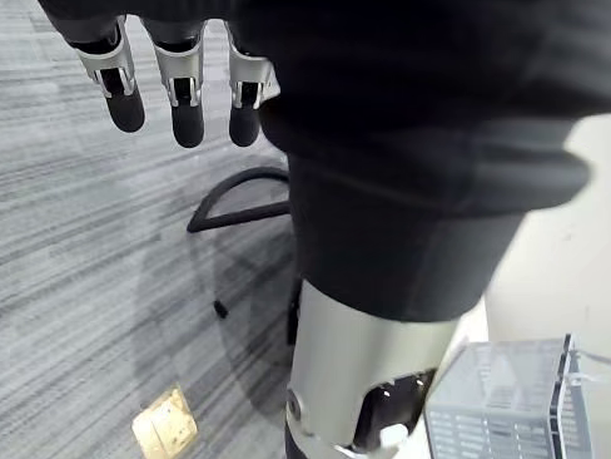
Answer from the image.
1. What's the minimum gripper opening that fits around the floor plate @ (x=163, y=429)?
11.0cm, roughly.
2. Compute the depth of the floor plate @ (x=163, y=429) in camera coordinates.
71.8cm.
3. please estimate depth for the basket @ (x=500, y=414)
Roughly 59.1cm from the viewpoint.
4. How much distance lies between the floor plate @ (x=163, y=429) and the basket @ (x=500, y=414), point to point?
My estimate is 58.0cm.
